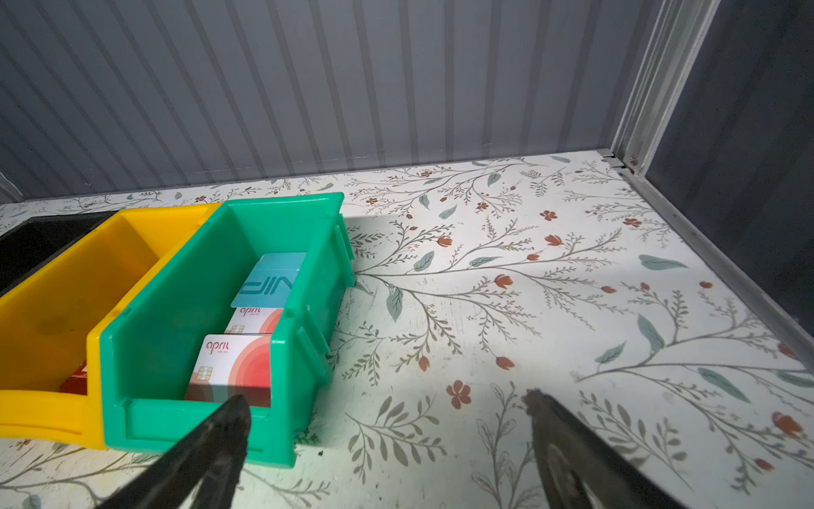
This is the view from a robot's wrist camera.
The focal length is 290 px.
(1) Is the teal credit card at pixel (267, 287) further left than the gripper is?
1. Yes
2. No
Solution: 1. Yes
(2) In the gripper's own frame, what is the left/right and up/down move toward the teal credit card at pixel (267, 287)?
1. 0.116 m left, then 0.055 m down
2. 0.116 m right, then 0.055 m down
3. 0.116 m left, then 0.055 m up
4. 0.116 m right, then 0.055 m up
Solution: 1. 0.116 m left, then 0.055 m down
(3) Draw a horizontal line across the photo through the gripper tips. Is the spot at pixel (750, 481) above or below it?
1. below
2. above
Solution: 1. below
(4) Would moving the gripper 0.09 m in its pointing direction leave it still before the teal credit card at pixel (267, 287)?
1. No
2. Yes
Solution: 2. Yes
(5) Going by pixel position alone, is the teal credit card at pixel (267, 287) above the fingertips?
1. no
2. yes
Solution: 2. yes
